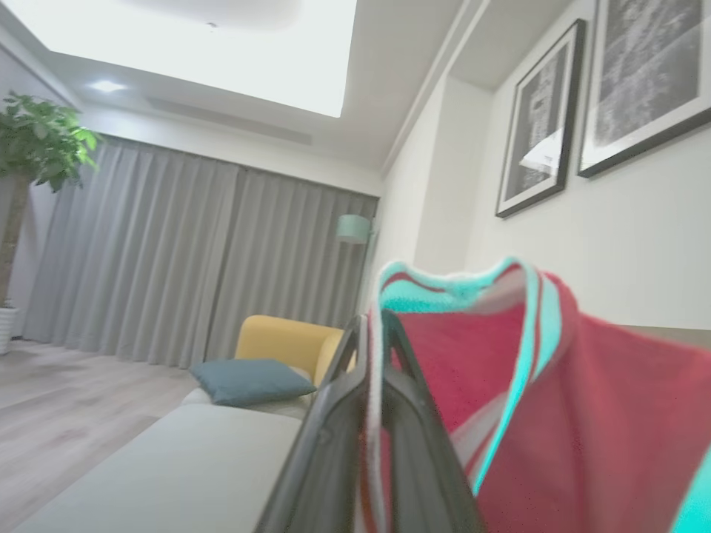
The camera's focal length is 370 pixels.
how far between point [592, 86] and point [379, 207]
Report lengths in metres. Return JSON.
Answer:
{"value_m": 2.69}
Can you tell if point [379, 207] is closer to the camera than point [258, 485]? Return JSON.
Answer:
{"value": false}
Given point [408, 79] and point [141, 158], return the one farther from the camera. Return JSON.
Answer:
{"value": "point [141, 158]"}
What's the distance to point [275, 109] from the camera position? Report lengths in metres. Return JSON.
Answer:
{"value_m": 3.22}
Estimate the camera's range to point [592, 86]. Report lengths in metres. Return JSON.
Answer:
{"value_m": 1.10}
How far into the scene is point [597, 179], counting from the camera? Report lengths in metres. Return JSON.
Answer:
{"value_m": 1.04}
